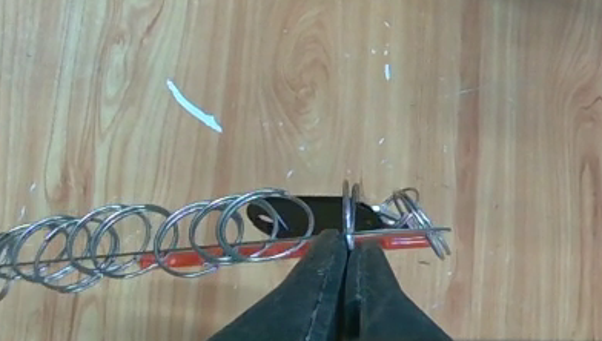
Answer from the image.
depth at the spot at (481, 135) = 375 mm.
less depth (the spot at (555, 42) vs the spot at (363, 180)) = The spot at (363, 180).
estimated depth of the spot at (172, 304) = 309 mm.
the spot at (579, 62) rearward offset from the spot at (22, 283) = 118 mm.
